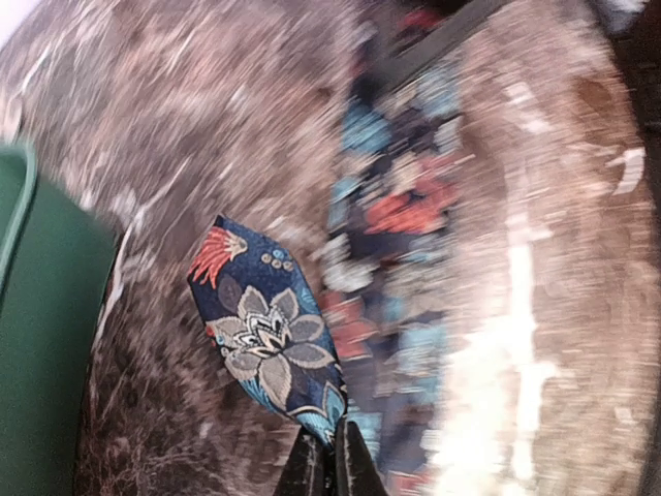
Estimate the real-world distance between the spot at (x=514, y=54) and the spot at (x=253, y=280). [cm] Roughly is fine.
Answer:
26 centimetres
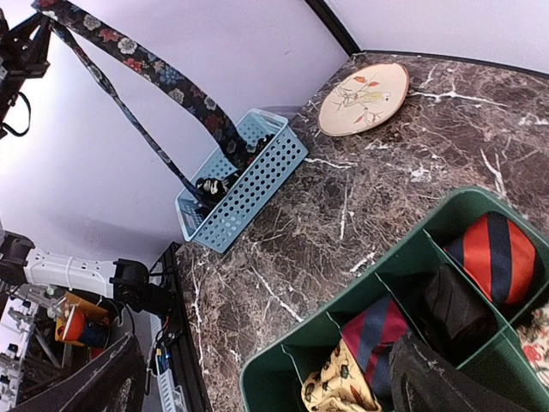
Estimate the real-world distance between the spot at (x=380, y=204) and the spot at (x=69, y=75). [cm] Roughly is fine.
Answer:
68 centimetres
